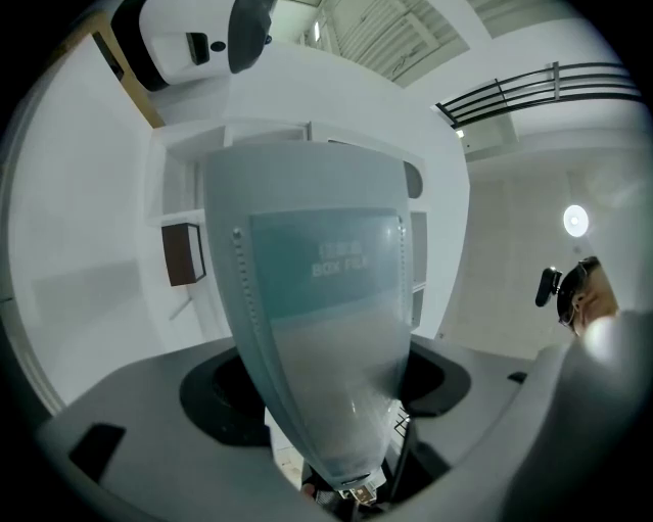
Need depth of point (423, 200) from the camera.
687mm

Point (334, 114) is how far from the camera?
548mm

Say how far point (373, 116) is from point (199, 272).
1095mm

